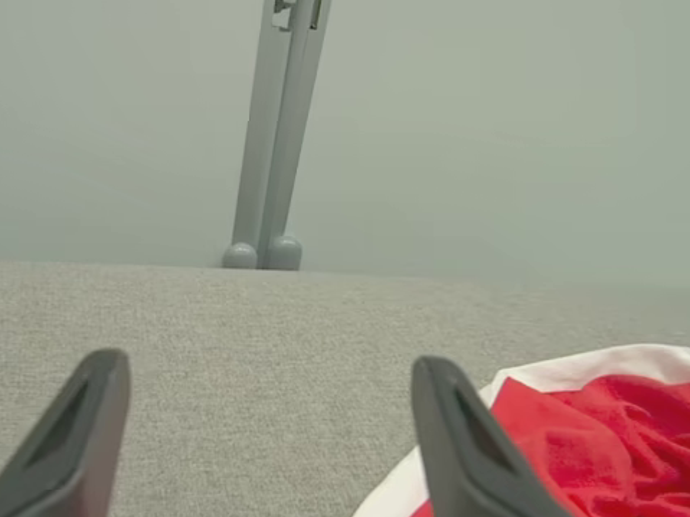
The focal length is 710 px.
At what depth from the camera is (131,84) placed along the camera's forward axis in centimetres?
64.2

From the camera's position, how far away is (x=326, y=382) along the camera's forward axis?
0.33 m

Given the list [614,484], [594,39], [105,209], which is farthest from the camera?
[594,39]

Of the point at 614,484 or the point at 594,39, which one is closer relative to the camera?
the point at 614,484

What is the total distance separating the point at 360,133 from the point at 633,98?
0.33m

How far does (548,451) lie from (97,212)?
1.794ft

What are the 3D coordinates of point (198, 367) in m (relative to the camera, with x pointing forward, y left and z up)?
(0.320, 0.068, -0.051)

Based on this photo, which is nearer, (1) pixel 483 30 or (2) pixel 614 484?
(2) pixel 614 484

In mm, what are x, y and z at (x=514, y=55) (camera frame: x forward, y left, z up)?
(788, -174, 209)

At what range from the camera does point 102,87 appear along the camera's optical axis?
633 mm

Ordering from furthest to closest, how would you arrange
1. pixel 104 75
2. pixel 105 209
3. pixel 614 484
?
pixel 105 209 > pixel 104 75 > pixel 614 484

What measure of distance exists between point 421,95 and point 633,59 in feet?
0.83

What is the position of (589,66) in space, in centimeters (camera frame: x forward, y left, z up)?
(82.9, -26.3, 20.6)

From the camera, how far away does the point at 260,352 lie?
345 millimetres

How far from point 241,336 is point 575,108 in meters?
0.62

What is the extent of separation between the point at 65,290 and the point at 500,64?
1.854ft

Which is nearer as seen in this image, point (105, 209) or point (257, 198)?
point (105, 209)

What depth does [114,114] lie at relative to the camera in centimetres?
64.7

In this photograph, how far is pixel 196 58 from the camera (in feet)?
2.15

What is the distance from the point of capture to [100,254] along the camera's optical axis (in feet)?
2.30

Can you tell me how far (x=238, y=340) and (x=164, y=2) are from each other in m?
0.39

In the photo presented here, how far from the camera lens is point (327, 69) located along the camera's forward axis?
0.72 meters

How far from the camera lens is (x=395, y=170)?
2.624 ft
